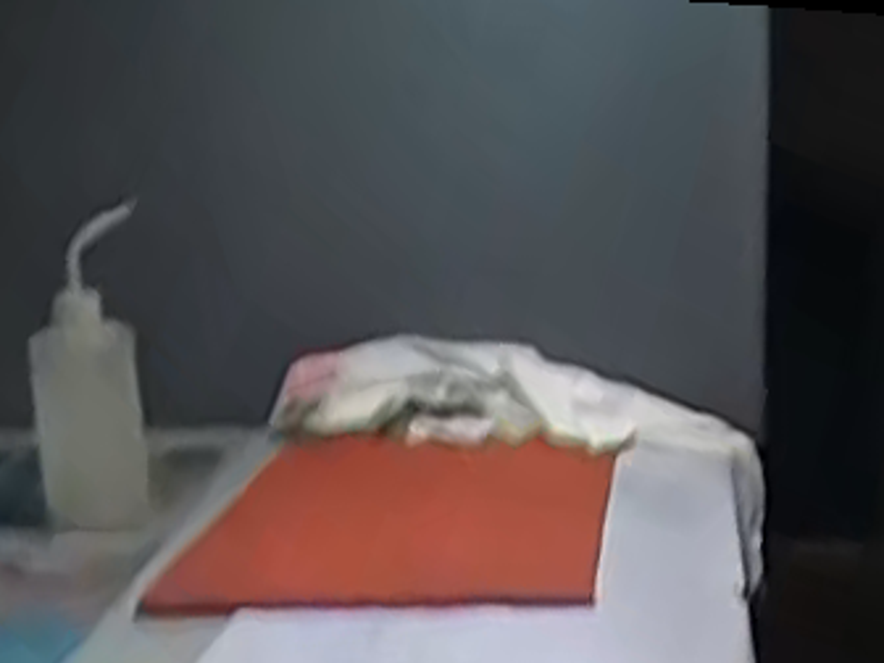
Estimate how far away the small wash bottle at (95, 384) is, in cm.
114.5
